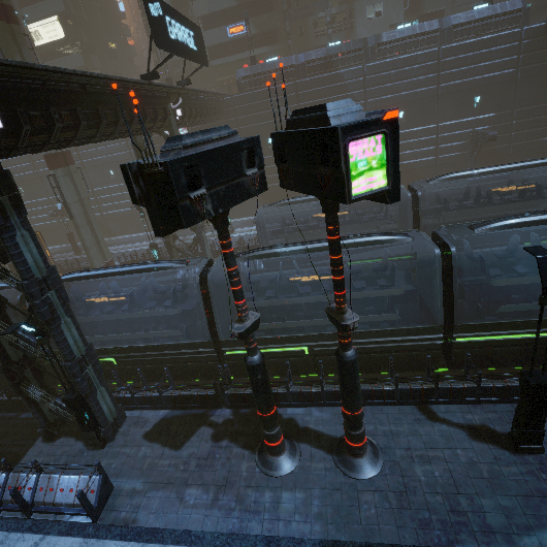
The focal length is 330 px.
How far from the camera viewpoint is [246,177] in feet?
23.2

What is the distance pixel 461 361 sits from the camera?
12.4 meters

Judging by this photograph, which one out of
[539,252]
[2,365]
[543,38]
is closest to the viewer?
[539,252]

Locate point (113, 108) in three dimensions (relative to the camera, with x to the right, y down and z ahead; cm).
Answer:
(-681, -698, 1327)

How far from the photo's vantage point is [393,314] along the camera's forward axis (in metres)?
11.9

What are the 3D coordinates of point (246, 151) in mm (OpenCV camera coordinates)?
(-602, -2620, 6912)

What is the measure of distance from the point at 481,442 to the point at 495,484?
1.20 meters

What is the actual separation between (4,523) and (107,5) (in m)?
62.9

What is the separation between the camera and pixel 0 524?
388 inches

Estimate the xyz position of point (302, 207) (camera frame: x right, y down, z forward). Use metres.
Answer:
(3.00, -7.02, 34.99)

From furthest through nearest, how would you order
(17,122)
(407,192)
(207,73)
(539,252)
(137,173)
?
(207,73) > (407,192) > (17,122) > (539,252) > (137,173)

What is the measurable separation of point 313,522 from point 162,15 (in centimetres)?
1877

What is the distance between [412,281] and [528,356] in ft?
14.6

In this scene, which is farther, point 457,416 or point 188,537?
point 457,416

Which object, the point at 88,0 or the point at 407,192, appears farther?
the point at 88,0

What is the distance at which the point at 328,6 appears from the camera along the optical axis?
3536cm

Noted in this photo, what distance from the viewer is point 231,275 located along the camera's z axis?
304 inches

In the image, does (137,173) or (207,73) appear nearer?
(137,173)

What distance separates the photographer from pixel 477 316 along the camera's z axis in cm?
1242

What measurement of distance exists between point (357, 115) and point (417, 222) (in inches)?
522

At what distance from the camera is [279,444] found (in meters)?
10.1

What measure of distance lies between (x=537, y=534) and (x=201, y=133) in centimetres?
1138

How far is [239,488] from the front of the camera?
9844 millimetres
